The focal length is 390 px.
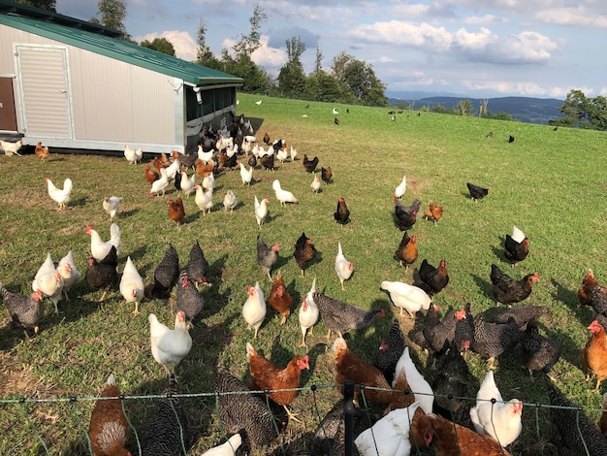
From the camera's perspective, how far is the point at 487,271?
24.5 feet

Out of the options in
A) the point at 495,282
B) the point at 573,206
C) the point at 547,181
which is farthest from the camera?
the point at 547,181

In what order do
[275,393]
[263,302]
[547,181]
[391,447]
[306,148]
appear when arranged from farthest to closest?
[306,148] → [547,181] → [263,302] → [275,393] → [391,447]

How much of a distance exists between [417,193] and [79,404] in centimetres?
1080

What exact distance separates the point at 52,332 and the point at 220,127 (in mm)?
17030

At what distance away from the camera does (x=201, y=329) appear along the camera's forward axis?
5.36 meters

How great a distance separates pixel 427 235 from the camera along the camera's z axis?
906cm

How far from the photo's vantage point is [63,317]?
5367mm

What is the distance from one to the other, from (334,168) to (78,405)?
1255 cm

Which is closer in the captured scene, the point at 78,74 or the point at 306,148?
the point at 78,74

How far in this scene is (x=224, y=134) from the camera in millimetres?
18797

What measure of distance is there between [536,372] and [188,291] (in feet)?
14.9

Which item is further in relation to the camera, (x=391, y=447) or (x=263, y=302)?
(x=263, y=302)

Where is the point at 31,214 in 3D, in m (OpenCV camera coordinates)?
(-6.01, -0.29, 8.67)

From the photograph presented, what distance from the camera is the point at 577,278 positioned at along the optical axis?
7316 millimetres

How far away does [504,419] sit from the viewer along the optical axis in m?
3.48

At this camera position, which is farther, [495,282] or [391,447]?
[495,282]

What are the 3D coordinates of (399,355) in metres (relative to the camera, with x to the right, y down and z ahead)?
(1.11, 1.46, 4.50)

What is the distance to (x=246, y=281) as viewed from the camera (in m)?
6.65

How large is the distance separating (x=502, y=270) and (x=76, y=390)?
7.16 metres

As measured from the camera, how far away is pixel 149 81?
13.7 m

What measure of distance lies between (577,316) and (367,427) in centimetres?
442

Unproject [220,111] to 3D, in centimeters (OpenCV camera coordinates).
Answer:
(-451, -635, 2133)
